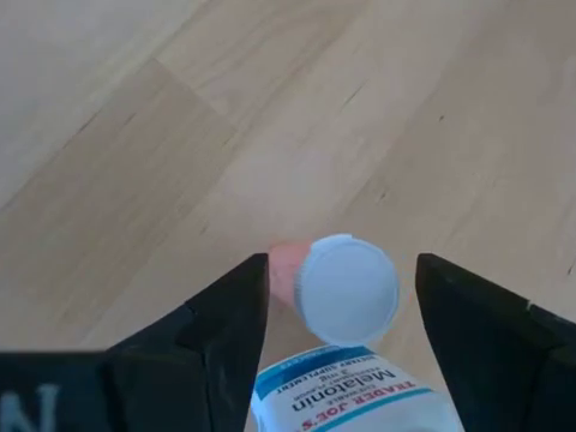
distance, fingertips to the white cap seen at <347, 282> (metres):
0.015
